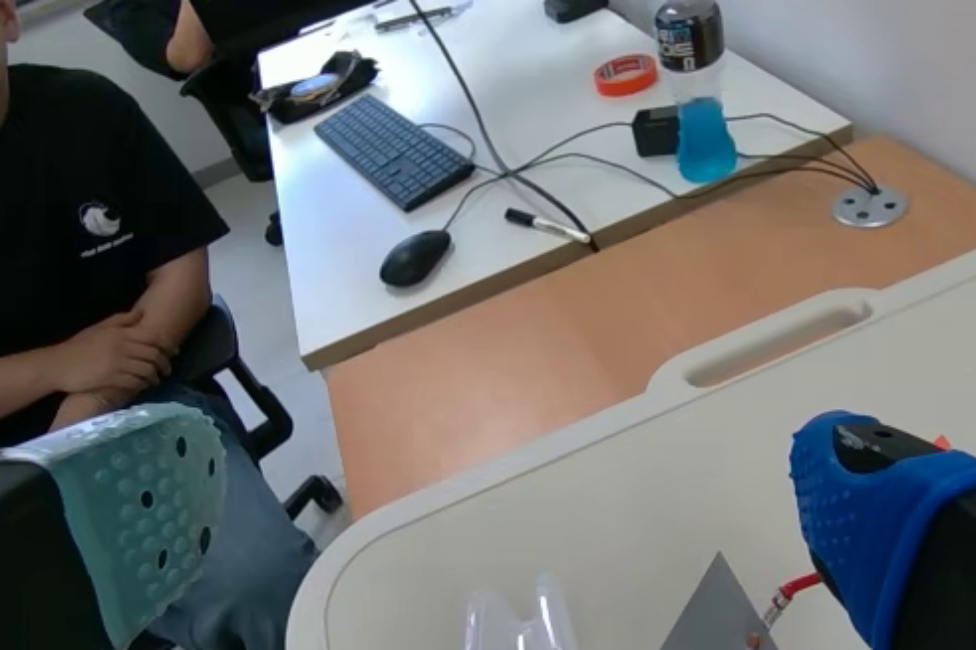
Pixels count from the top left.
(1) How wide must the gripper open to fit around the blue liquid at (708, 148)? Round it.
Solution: 6 cm
